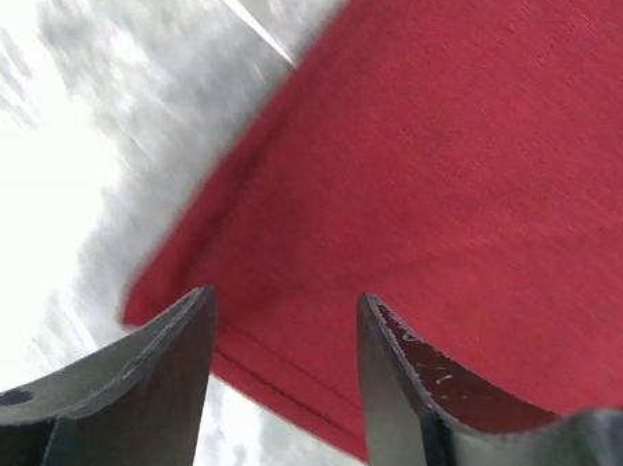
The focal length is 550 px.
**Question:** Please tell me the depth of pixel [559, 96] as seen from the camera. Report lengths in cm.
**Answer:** approx. 22.5 cm

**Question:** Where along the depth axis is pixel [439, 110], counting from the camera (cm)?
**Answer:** approx. 21.4 cm

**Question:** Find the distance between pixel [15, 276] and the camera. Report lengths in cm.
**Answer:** approx. 18.4 cm

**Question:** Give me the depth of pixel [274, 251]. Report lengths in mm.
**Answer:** approx. 206 mm

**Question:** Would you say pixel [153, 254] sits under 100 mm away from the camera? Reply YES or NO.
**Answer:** NO

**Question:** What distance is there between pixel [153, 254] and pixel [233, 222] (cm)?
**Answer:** approx. 3.1 cm

